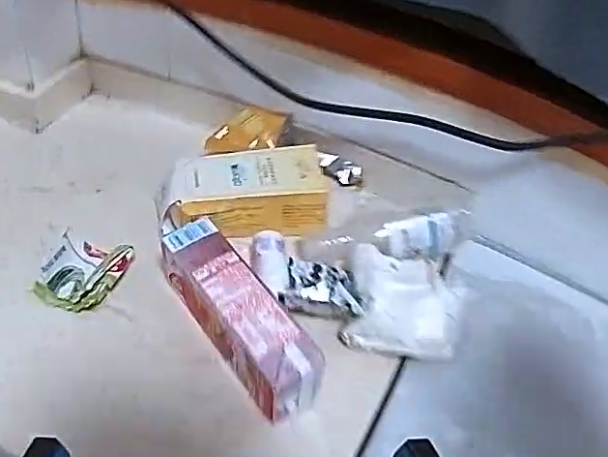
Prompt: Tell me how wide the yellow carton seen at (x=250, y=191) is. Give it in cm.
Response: 7 cm

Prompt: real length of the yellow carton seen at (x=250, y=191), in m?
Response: 0.12 m

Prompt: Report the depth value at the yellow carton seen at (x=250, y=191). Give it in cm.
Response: 44 cm

